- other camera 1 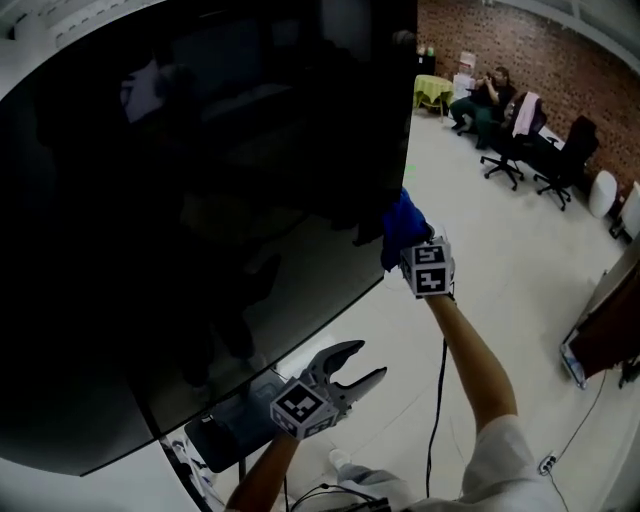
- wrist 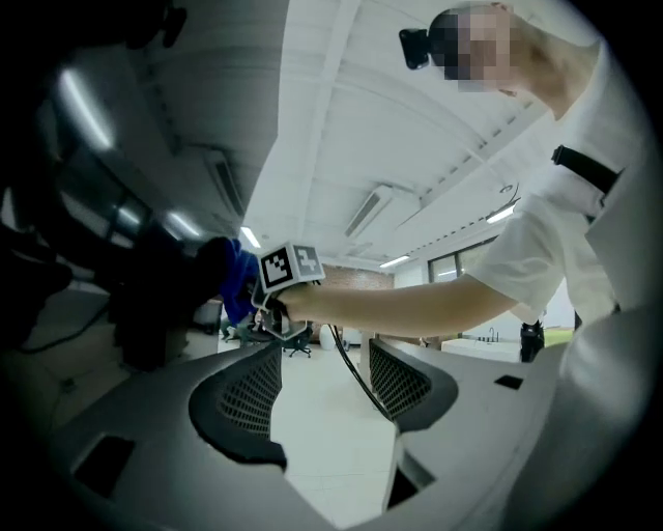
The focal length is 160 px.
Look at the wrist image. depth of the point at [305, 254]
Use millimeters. 269 millimeters.
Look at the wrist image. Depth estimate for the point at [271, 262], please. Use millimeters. 248 millimeters.
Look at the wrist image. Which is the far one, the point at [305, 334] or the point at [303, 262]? The point at [305, 334].
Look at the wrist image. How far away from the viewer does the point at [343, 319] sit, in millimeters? 246 millimeters.
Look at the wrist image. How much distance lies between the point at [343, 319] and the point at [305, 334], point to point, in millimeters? 3748 millimeters.
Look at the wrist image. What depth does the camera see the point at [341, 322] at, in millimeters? 248 millimeters.
